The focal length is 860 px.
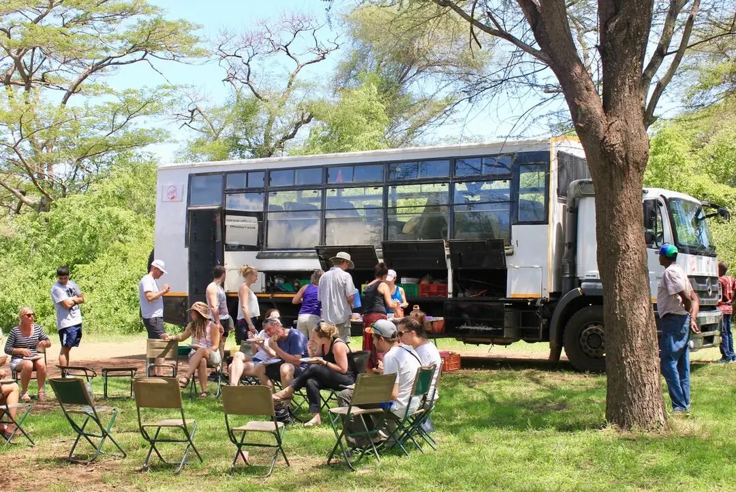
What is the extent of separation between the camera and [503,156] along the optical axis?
41.2 ft

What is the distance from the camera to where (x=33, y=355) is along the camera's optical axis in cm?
945

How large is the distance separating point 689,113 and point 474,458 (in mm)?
8588

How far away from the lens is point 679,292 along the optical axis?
8031 millimetres

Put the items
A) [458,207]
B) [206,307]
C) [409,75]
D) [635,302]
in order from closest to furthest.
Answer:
1. [635,302]
2. [206,307]
3. [458,207]
4. [409,75]

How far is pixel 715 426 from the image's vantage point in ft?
25.0

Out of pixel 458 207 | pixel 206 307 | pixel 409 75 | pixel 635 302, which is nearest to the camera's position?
pixel 635 302

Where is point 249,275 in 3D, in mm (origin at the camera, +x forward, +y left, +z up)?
(10742, 1489, -371)

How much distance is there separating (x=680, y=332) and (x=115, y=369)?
621 centimetres

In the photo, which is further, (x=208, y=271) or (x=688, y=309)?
(x=208, y=271)

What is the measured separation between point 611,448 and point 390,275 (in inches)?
199

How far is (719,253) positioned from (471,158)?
31.8 ft

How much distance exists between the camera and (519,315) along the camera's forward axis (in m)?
12.4

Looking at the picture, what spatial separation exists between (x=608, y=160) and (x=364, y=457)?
3.32 meters

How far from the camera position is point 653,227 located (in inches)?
450

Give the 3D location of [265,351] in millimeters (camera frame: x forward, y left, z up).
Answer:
(8852, 1058, -1086)

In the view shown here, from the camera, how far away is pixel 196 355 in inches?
383

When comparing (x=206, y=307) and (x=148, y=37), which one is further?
(x=148, y=37)

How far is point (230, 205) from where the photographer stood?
14836mm

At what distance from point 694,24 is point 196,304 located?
6.43 metres

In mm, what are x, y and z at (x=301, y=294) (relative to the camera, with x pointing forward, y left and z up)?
(11516, 892, -654)

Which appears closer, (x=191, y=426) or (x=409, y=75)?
(x=191, y=426)

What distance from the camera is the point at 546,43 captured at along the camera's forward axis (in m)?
8.04
